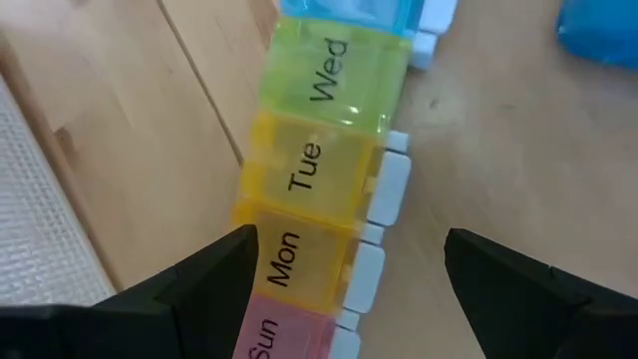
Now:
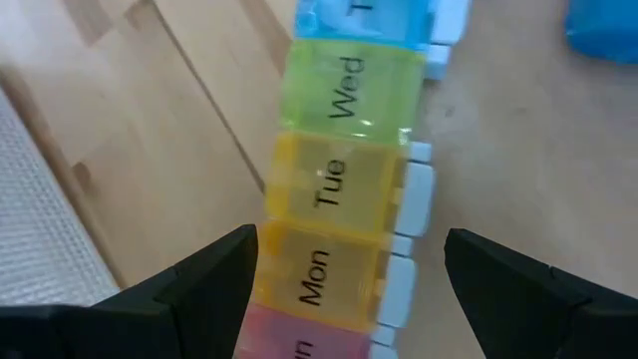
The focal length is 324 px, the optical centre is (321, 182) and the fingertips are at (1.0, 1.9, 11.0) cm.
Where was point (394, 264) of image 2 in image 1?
[364, 251]
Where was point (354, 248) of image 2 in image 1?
[325, 233]
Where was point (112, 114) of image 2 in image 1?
[96, 81]
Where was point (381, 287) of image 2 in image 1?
[349, 273]
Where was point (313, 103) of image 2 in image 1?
[294, 84]
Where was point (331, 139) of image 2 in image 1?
[309, 122]
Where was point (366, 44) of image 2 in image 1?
[351, 27]
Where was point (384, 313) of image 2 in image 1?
[350, 298]
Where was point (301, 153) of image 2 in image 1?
[279, 134]
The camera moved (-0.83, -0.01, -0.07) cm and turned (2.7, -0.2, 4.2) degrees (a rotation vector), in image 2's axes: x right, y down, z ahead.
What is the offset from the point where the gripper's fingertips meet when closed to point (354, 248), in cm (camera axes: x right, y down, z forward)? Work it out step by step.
Same point in image 1: (325, 233)
Lens distortion: small
With the camera's turn undone = (325, 233) rotated by (-2.7, 0.2, -4.2) degrees = (330, 248)
Disparity in x = 330 - 354 = -24 px
Pixels from centre = 330 - 321 = 9 px
Depth = (focal length × move right - pixels from centre × move ahead) / disparity = (324 × (-0.83) - 9 × (-0.07)) / (-24) = (-268.92 - (-0.63)) / (-24) = -268.29 / (-24) = 11.2 cm
Right of the camera = (x - centre x) × depth / focal length = (354 - 321) × 11.2 / 324 = 1.1 cm
Down from the camera = (y - centre y) × depth / focal length = (248 - 182) × 11.2 / 324 = 2.3 cm
Offset = (right, down, depth) - fingertips = (1.1, 2.3, 11.2) - (1.0, 1.9, 11.0) = (0.1, 0.4, 0.2) cm
Would the fingertips close on that exact spot? yes
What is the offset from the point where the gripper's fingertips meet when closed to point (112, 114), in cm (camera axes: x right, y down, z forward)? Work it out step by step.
Same point in image 1: (96, 81)
Lens distortion: small
With the camera's turn undone = (96, 81) rotated by (-2.7, 0.2, -4.2) degrees = (94, 114)
Disparity in x = 94 - 112 = -18 px
Pixels from centre = 94 - 321 = -227 px
Depth = (focal length × move right - pixels from centre × move ahead) / disparity = (324 × (-0.83) - (-227) × (-0.07)) / (-18) = (-268.92 - 15.89) / (-18) = -284.81 / (-18) = 15.8 cm
Right of the camera ≈ -10.4 cm
Down from the camera ≈ -3.4 cm
Offset = (right, down, depth) - fingertips = (-10.4, -3.4, 15.8) - (1.0, 1.9, 11.0) = (-11.4, -5.3, 4.8) cm
Would the fingertips close on that exact spot? no
